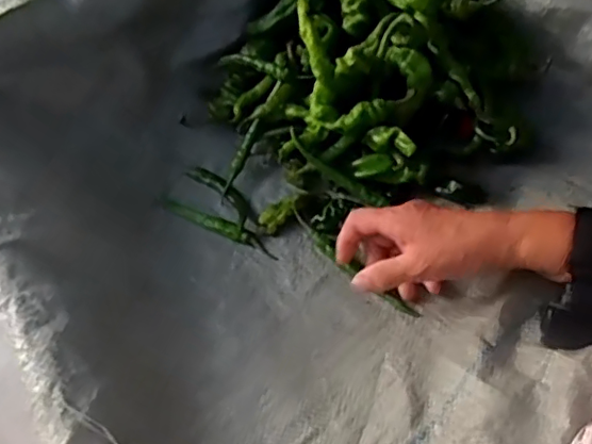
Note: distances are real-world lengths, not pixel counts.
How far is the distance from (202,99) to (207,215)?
0.446 feet

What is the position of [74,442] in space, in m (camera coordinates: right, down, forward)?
(-0.139, 0.139, 0.392)

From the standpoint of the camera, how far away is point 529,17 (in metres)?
0.59

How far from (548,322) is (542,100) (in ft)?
0.85

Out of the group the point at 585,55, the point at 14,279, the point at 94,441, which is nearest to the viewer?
the point at 94,441

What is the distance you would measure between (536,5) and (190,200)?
393 millimetres

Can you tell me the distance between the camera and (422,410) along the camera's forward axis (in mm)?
430

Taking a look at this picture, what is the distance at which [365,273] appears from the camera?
0.47 meters

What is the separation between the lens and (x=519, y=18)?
0.59 metres

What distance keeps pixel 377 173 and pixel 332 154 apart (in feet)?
0.15

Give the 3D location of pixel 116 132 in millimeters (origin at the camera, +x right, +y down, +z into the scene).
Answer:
(-172, -86, 602)

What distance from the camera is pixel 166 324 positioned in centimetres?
49.2

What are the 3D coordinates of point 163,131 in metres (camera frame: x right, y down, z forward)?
(-0.132, -0.090, 0.623)

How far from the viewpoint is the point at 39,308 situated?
44.9 centimetres

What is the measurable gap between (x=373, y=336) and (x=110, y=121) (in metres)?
0.33

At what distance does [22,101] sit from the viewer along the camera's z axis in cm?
57.1

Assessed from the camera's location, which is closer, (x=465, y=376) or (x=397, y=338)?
(x=465, y=376)

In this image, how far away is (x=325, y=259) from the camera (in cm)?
54.0

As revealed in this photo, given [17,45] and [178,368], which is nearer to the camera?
[178,368]

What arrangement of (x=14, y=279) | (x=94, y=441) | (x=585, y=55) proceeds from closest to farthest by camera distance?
(x=94, y=441)
(x=14, y=279)
(x=585, y=55)

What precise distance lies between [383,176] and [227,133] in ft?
0.59

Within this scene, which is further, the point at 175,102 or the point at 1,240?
the point at 175,102

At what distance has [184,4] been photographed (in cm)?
63.2
